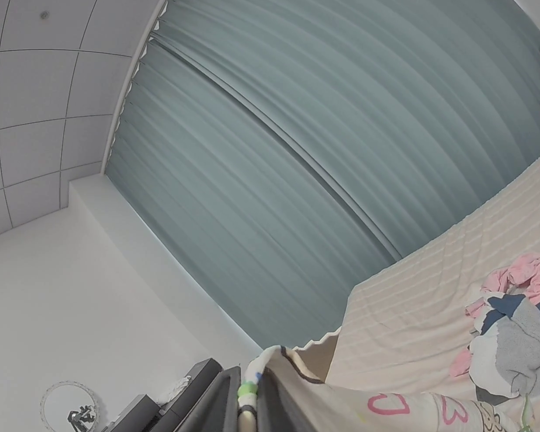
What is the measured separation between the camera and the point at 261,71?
1.333m

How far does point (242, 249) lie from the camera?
1822mm

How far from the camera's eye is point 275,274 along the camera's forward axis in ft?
5.809

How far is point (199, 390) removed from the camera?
1476 mm

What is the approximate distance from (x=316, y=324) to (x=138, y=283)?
66.35 inches

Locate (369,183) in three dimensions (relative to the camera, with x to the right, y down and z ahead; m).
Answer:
(0.590, -0.202, 1.307)

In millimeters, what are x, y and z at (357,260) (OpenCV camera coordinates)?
(593, 283, 1471)

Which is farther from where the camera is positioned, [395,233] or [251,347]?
[251,347]

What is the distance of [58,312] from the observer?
136.5cm

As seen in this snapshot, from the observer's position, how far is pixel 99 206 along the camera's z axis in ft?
6.493

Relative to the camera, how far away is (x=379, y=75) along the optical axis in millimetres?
1108

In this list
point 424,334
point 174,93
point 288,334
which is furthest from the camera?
point 288,334

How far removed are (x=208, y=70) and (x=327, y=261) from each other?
159.4 centimetres

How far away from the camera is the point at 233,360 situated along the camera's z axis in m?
1.837

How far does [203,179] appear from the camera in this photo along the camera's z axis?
5.794 ft

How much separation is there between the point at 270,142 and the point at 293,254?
799 millimetres

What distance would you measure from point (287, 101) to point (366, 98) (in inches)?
18.17

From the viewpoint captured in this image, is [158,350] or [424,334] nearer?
[424,334]

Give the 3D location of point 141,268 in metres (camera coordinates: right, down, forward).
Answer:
(-1.200, 0.473, 1.867)

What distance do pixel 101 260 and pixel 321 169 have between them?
7.458 feet

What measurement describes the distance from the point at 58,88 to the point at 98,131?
26.77 inches

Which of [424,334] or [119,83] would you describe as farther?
[119,83]

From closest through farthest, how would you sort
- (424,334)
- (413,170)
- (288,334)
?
(424,334) → (413,170) → (288,334)
